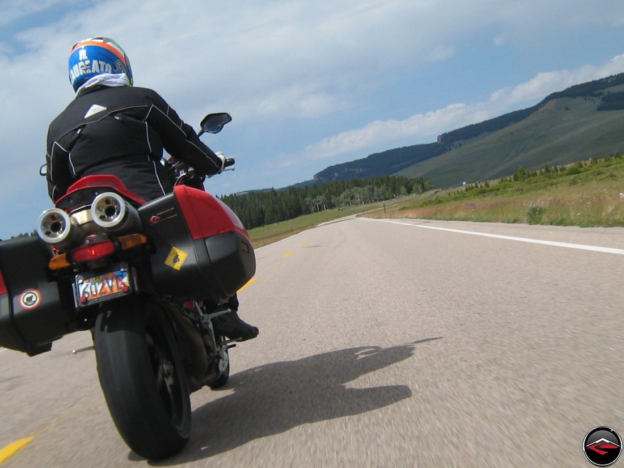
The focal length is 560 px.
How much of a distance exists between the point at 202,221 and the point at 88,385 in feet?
8.70

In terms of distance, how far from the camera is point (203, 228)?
2.85m

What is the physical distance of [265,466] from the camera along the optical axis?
2438 millimetres

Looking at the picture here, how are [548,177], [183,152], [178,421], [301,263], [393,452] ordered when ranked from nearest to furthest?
[393,452] < [178,421] < [183,152] < [301,263] < [548,177]

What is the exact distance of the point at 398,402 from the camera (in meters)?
3.00

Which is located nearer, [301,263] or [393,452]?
[393,452]

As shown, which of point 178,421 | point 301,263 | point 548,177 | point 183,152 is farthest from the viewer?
point 548,177

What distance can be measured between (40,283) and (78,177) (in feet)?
2.37

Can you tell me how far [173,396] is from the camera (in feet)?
9.40

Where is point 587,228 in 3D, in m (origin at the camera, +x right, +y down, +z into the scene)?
(5.41, -0.11, 10.91)

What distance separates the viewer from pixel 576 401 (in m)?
2.61

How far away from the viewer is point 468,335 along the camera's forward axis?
14.0ft

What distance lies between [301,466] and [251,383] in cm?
168

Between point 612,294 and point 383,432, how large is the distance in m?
3.24

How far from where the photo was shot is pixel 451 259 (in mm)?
9406

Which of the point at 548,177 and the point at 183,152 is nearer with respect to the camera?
the point at 183,152

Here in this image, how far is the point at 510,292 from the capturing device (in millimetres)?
5719

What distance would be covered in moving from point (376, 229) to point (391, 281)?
60.9 ft

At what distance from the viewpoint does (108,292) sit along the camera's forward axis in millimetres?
2561

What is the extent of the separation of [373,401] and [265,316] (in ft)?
12.5

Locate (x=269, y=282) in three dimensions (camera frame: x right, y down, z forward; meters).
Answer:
(-0.82, 0.94, 10.84)

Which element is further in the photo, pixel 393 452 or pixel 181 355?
pixel 181 355

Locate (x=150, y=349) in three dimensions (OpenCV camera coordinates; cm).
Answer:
(-81, 58, 277)
